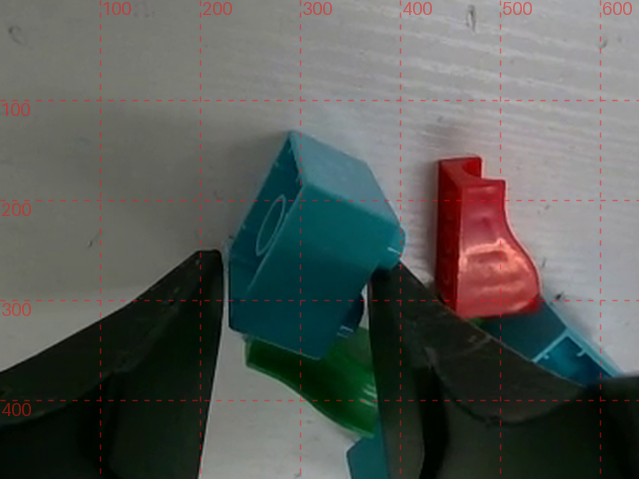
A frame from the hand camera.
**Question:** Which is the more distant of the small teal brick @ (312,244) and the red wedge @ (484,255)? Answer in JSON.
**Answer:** {"answer": "red wedge"}

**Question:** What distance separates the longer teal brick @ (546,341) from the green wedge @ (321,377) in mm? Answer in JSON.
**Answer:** {"answer_mm": 49}

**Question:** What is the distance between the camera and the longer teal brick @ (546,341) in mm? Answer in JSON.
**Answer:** {"answer_mm": 145}

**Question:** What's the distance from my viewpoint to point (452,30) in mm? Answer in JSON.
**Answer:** {"answer_mm": 136}

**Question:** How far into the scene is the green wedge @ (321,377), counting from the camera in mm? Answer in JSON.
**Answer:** {"answer_mm": 155}

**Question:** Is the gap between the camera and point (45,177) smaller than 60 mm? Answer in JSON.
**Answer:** {"answer": false}

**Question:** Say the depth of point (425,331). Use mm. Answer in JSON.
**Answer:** {"answer_mm": 98}

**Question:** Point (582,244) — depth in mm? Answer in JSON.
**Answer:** {"answer_mm": 162}

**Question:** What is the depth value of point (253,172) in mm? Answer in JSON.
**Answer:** {"answer_mm": 144}

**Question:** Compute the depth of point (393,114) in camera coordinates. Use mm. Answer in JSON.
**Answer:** {"answer_mm": 142}

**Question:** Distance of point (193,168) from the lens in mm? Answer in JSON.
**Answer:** {"answer_mm": 142}

